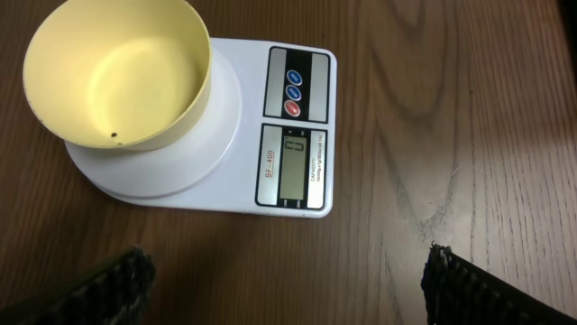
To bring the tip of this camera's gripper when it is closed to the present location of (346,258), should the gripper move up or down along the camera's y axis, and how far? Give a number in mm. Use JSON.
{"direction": "down", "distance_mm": 45}

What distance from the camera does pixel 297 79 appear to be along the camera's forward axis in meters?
0.26

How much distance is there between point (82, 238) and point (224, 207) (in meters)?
0.13

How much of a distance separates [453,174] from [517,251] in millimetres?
80

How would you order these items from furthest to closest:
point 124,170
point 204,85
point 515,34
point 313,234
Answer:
point 515,34
point 313,234
point 124,170
point 204,85

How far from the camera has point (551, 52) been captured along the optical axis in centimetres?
28.5

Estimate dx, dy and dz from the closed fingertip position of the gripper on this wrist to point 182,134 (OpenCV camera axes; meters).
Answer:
(-0.076, -0.054, 0.114)

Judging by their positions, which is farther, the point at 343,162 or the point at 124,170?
the point at 343,162

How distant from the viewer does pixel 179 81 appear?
22.6 centimetres

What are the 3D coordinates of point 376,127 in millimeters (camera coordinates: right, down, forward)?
(78, -32, 267)

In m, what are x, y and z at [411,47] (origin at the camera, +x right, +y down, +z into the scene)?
(0.119, -0.113, 0.287)

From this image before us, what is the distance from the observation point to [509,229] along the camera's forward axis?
245 millimetres

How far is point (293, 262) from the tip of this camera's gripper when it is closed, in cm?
15.2

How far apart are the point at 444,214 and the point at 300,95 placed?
0.16 m

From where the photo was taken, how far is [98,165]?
0.22 metres

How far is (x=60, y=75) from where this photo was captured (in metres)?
0.20

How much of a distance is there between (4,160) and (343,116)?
1.012 feet

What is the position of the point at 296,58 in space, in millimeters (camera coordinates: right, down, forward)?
(5, -94, 263)

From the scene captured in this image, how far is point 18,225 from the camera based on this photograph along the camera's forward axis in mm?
246

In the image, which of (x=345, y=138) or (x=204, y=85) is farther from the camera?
(x=345, y=138)

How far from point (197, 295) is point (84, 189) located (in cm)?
13.6

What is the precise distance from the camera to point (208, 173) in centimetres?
22.6

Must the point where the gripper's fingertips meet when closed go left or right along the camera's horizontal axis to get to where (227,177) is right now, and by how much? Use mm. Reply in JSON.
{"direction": "left", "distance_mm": 49}

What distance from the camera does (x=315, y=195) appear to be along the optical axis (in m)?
0.24

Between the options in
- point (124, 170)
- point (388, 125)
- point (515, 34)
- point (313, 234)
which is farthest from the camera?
point (515, 34)

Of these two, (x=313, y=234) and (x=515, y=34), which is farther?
(x=515, y=34)

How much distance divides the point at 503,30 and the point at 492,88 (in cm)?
6.8
